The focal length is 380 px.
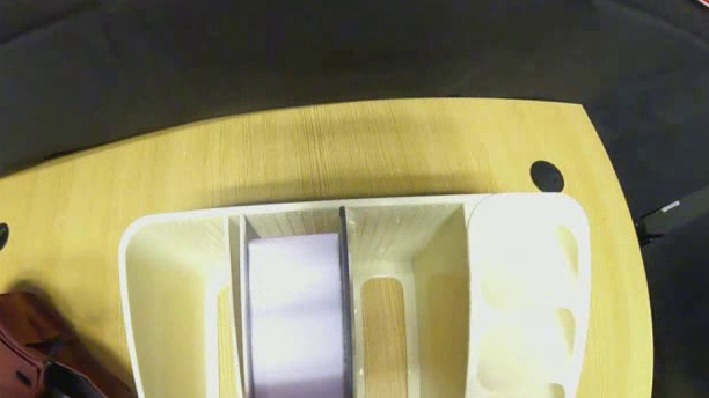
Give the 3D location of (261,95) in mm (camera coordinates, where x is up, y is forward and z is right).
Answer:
(132, 390, -97)

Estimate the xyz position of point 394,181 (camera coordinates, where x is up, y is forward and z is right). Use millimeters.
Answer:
(26, 459, 50)

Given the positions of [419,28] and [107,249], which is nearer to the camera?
[419,28]

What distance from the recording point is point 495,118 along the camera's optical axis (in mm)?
505

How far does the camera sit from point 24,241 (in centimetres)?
40.9

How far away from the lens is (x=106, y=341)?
359 millimetres

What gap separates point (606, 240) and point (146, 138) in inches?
26.78

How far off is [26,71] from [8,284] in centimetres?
41.5

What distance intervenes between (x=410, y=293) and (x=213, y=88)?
0.325 meters

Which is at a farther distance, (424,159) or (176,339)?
(424,159)

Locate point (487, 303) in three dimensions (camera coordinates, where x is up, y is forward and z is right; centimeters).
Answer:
(-7.8, 24.1, 9.5)

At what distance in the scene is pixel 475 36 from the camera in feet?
0.952

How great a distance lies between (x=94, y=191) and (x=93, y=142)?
3.30 inches

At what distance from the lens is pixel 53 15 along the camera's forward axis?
16.3cm

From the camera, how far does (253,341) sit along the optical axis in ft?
0.376

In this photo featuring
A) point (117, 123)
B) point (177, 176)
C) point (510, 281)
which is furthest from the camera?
point (177, 176)

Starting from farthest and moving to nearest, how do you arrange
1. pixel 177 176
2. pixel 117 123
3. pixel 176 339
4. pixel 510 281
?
1. pixel 177 176
2. pixel 117 123
3. pixel 176 339
4. pixel 510 281

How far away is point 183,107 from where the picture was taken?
0.381 meters

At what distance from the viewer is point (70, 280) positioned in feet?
1.278

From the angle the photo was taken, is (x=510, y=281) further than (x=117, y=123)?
No

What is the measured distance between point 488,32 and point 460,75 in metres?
0.105

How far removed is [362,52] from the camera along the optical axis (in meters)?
0.319

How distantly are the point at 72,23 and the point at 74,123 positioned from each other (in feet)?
0.691
